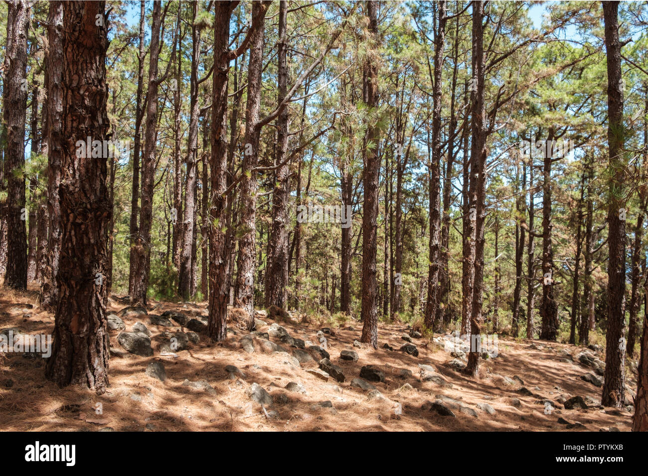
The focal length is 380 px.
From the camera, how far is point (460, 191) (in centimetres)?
1441

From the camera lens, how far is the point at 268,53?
14.6 m

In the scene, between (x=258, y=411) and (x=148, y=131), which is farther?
(x=148, y=131)

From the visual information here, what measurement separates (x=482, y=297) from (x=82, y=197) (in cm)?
668

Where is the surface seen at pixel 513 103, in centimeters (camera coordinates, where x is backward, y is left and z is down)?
(-1114, -557, -395)

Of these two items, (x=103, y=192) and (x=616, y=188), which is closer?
(x=103, y=192)

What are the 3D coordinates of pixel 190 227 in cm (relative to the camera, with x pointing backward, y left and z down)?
(-1085, 384, -31)

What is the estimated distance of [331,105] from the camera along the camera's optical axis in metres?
8.20

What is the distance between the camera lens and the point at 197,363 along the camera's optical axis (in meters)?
5.04

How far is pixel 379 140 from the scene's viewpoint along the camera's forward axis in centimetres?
736

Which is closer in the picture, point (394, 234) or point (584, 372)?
point (584, 372)

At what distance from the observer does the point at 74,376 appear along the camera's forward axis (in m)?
3.72

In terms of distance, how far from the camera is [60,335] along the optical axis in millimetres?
3736

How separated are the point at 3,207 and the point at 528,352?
14437 millimetres

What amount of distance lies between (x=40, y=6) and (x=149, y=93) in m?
8.69

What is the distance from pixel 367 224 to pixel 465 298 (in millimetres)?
2800

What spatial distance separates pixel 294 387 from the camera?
190 inches

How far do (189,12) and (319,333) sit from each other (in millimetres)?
11026

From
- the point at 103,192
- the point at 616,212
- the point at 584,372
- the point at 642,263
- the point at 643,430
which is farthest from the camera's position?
the point at 642,263

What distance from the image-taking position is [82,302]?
148 inches

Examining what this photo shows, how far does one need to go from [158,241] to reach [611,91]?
29.2 m

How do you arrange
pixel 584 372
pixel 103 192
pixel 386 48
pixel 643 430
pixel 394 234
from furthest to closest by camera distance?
pixel 394 234, pixel 386 48, pixel 584 372, pixel 103 192, pixel 643 430
